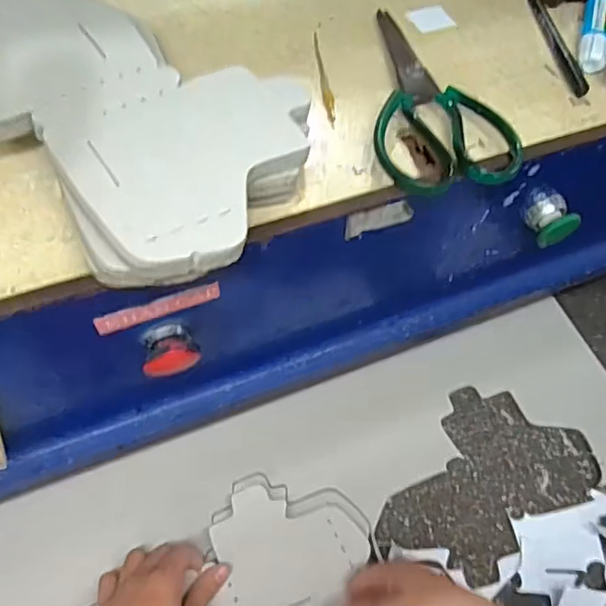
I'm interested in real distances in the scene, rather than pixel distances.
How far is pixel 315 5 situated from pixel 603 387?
51.9 centimetres

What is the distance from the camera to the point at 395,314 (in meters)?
0.554

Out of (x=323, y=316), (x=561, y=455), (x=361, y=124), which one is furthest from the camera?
(x=561, y=455)

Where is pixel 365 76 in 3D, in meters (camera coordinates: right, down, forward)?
(0.049, -0.178, 0.456)

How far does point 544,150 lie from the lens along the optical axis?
41.6 centimetres

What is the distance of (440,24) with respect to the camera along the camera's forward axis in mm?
497

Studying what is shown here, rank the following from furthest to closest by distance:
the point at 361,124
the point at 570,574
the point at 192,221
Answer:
the point at 570,574
the point at 361,124
the point at 192,221

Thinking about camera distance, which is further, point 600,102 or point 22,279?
point 600,102

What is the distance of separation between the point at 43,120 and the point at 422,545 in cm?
50.8

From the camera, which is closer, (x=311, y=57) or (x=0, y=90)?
(x=0, y=90)

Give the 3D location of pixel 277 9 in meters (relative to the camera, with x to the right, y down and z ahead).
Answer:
(-0.022, -0.253, 0.501)

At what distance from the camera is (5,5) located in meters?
0.420

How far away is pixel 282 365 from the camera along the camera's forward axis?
52.5 cm

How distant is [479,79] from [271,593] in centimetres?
48.6

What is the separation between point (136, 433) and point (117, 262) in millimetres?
232

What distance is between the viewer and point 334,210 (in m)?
0.373

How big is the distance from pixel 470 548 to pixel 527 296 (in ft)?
0.860

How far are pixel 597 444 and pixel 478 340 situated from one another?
16.9 cm

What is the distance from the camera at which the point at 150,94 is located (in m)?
0.379

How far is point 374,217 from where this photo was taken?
1.284ft

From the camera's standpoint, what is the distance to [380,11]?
0.495 meters

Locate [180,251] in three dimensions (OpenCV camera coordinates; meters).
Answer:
(-0.065, -0.027, 0.307)

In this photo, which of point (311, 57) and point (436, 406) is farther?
point (436, 406)
